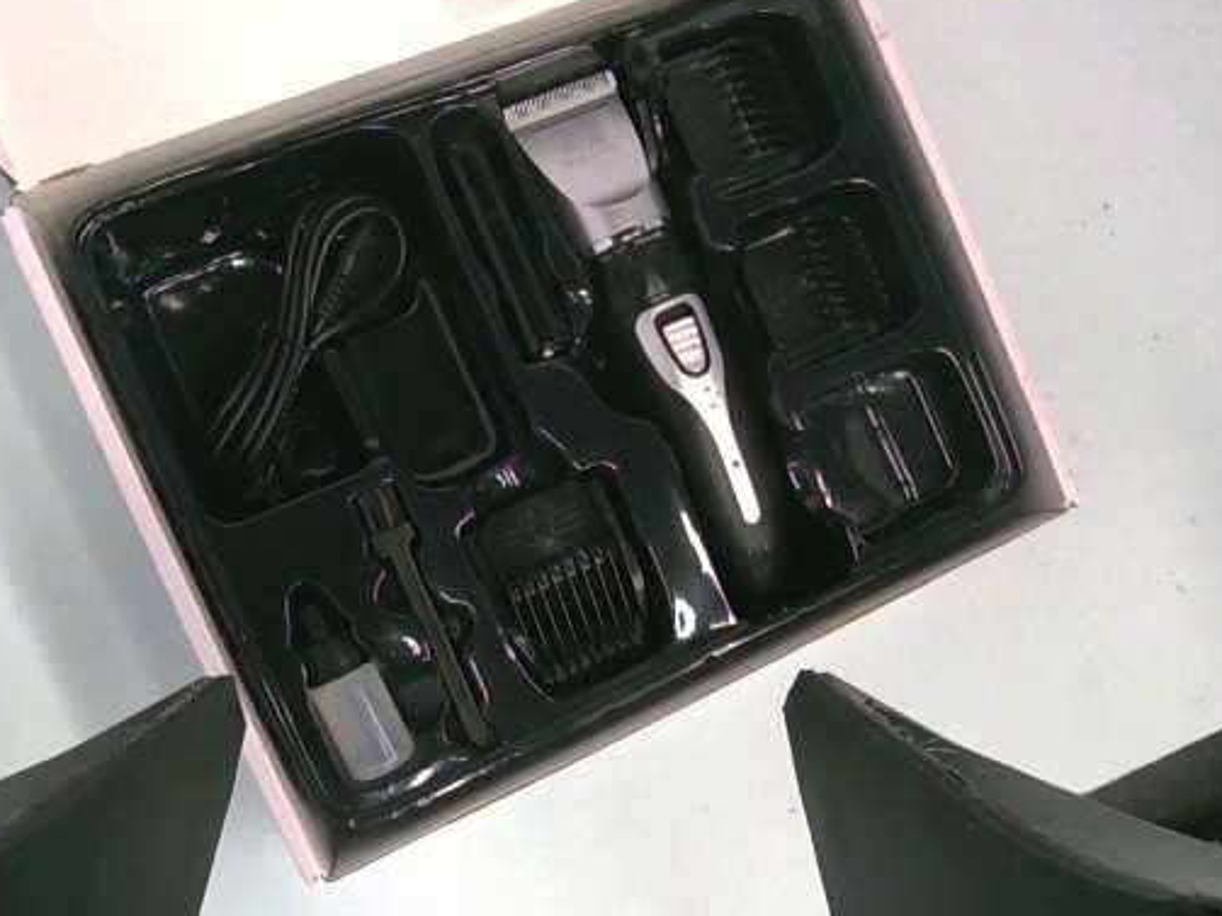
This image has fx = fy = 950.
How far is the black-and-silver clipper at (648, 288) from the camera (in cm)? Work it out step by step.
Real size ≈ 17.3 cm
Edges: (555, 89), (784, 577)
Size in the image = √((784 − 555)² + (577 − 89)²) = 539 px
Depth = focal length × real size / size in the image = 950 × 17.3 / 539 = 30.5 cm
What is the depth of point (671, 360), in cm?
29.8
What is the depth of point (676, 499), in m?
0.297
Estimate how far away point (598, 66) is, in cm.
30.3
